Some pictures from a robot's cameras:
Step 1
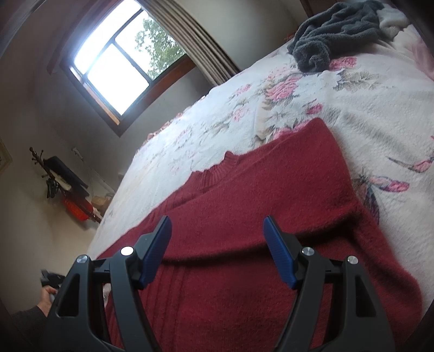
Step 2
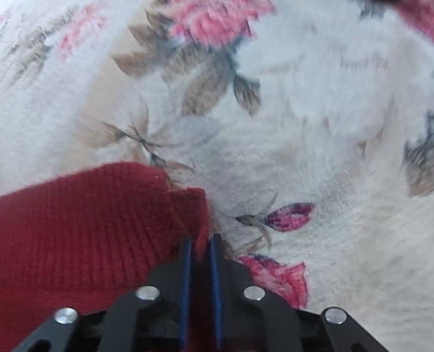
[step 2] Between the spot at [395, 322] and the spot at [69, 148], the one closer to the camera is the spot at [395, 322].
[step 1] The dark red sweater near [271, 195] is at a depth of 19.4 centimetres.
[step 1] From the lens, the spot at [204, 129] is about 66.9 centimetres away.
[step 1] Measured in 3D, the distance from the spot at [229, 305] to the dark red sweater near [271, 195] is 13.6 centimetres.
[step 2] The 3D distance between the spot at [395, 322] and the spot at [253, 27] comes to 19.6 centimetres.
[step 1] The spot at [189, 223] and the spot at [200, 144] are 36.7 centimetres apart.
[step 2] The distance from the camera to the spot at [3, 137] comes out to 20.2 centimetres.
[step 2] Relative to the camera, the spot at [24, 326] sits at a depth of 10.9 centimetres.
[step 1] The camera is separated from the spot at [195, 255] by 20.3 centimetres.
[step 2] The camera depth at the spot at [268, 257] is 10.8 centimetres.
